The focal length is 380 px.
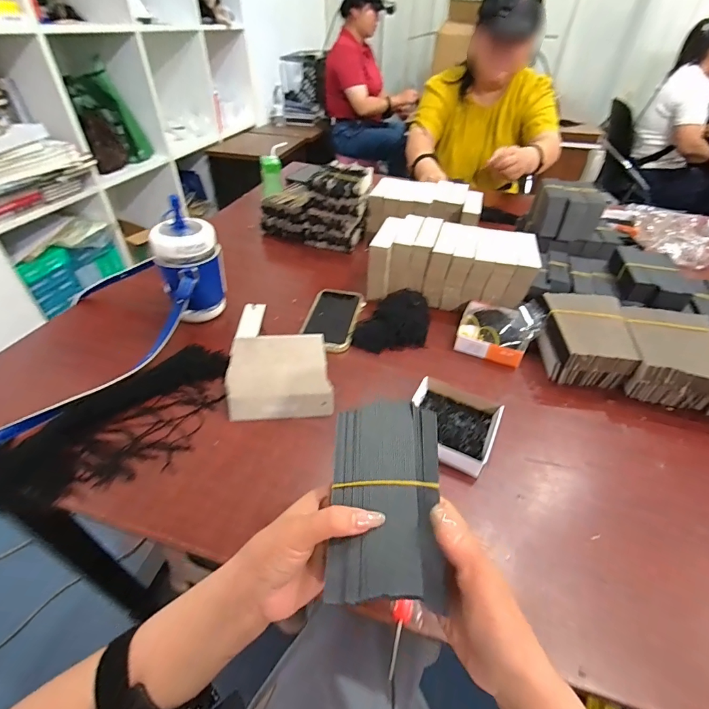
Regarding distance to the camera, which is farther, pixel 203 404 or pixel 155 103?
pixel 155 103

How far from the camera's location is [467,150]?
1282 mm

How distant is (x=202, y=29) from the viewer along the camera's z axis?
177.9cm

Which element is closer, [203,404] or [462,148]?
[203,404]

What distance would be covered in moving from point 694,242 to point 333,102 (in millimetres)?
2115

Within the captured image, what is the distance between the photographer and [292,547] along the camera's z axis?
243 mm

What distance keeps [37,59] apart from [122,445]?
1.401 m

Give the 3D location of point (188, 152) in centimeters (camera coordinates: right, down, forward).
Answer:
(-88.1, -107.2, 203.0)

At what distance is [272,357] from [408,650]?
387mm

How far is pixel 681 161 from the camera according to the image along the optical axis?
1.830 m

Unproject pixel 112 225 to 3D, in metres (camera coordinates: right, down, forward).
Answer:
(-0.992, -0.530, 1.569)

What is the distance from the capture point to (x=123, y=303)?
0.631 m

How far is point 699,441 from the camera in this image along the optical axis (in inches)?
19.17

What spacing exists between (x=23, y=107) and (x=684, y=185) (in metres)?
2.798

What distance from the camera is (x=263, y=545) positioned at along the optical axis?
0.252 meters

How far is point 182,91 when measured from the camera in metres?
1.871

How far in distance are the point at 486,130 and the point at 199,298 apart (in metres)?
1.151

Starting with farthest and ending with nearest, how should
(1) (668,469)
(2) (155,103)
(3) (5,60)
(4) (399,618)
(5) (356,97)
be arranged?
1. (5) (356,97)
2. (2) (155,103)
3. (3) (5,60)
4. (1) (668,469)
5. (4) (399,618)

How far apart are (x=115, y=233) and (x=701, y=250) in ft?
6.322

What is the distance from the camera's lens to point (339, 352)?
58.8 cm

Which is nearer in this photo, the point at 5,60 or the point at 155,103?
the point at 5,60

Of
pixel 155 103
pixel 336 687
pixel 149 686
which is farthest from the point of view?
pixel 155 103

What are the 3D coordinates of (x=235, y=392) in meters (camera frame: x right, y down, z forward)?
(-0.149, 0.048, 0.476)
